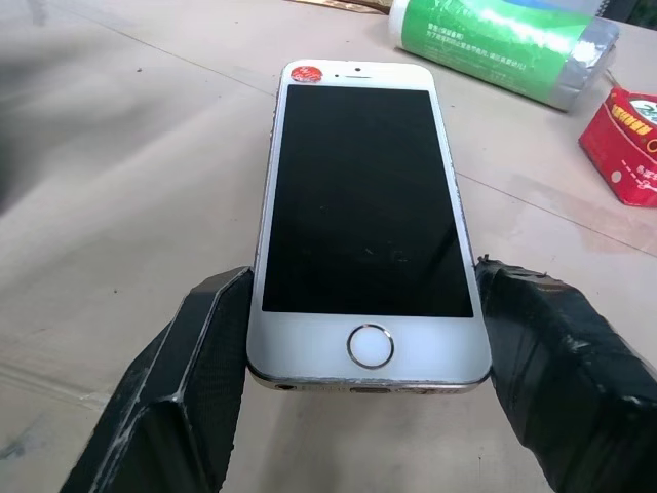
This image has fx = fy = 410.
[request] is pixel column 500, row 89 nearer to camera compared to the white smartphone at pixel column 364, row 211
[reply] no
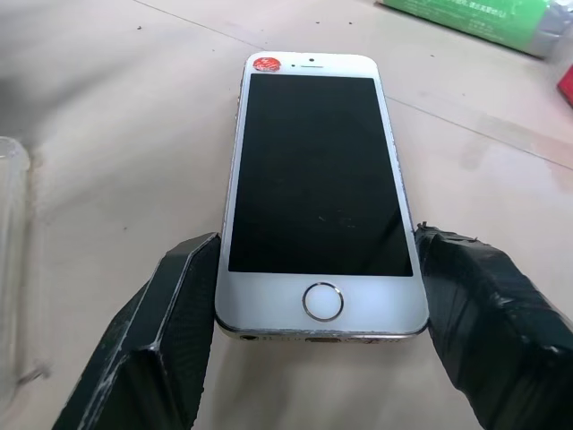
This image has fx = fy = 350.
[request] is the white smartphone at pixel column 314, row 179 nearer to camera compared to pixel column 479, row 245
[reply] no
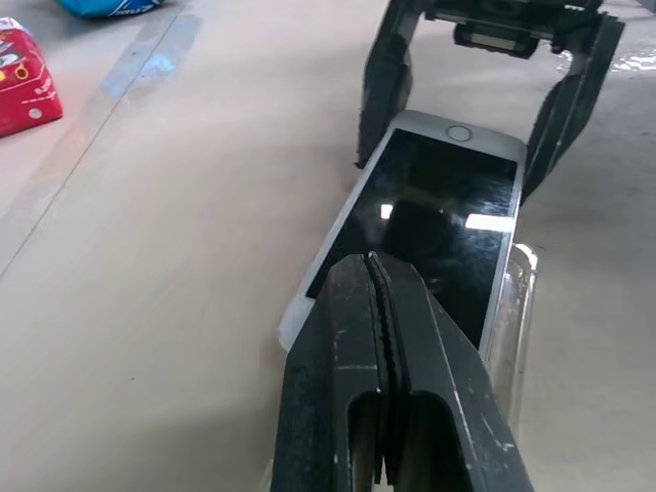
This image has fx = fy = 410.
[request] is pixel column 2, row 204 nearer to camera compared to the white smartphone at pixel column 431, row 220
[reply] no
